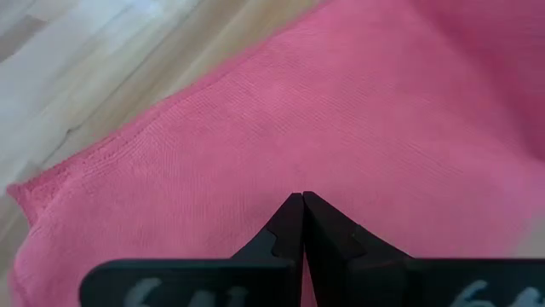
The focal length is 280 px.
Query: Out of point column 98, row 223 and point column 208, row 106, which is closer in? Tell me briefly.
Result: Point column 98, row 223 is in front.
Query: Out of point column 278, row 57 and point column 326, row 198, which one is the farther away? Tell me briefly.
Result: Point column 278, row 57 is farther.
Query: Please report the distance between the lens and point column 288, row 208. [inches] Tell me briefly.
Result: It's roughly 3.5 inches from the lens.
Query: which is deeper point column 72, row 78 or point column 229, row 123
Tell me briefly.
Result: Point column 72, row 78 is further away.
